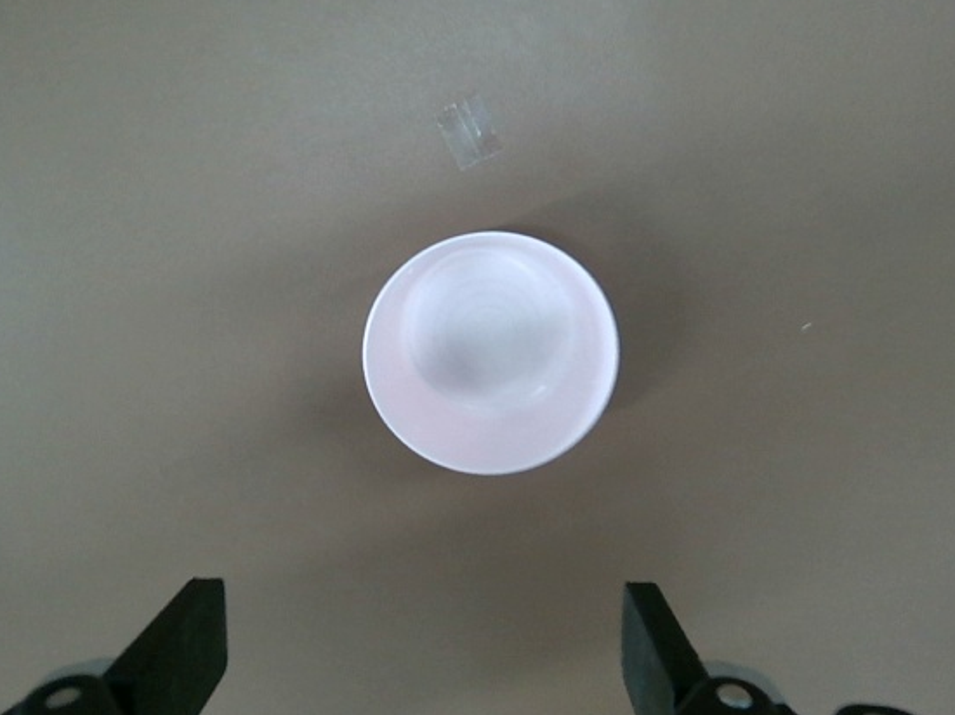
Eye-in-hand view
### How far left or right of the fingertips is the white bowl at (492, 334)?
Best guess: 2.2 cm to the right.

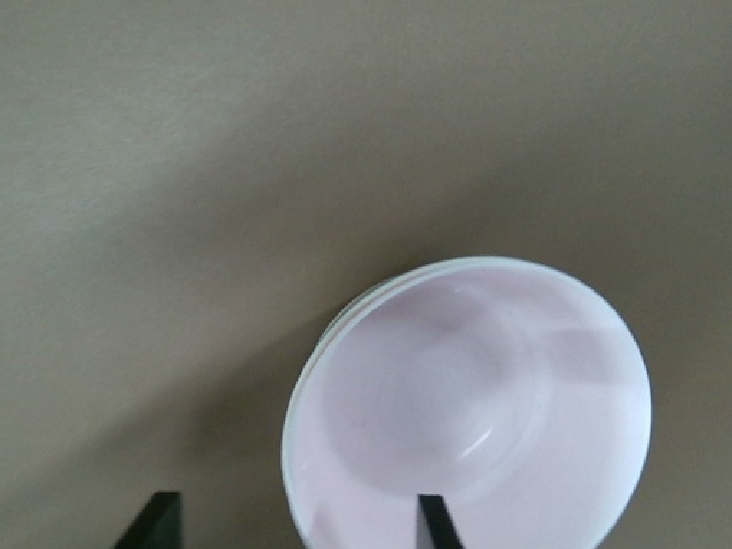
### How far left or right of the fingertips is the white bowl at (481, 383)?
Best guess: 6.9 cm to the right.

